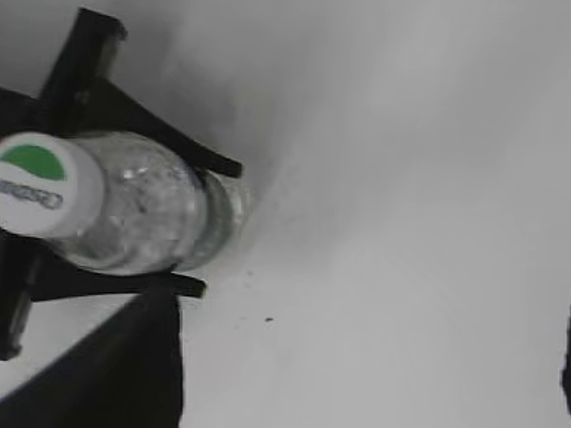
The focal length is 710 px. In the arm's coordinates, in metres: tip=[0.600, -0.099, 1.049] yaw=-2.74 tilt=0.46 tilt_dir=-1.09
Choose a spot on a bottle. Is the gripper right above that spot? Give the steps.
Bottle: at (155, 208)
Spot straight below the gripper: (387, 251)
Offset right in the image: about -0.084 m
Offset up in the image: about 0.024 m
Image right, in the arm's axes = (cos(yaw), sin(yaw)) = (cos(-2.74), sin(-2.74)) = (-0.920, -0.391)
Image up, in the arm's axes = (-sin(yaw), cos(yaw)) = (0.391, -0.920)
Move = offset right * image right + offset up * image up = -0.084 * (-0.920, -0.391) + 0.024 * (0.391, -0.920) = (0.087, 0.011) m
Goal = tip + move = (0.600, -0.099) + (0.087, 0.011) = (0.687, -0.088) m
Length of the move = sqrt(0.087^2 + 0.011^2) = 0.088 m
Lined up (within 0.02 m)? 0.088 >= 0.02, so no
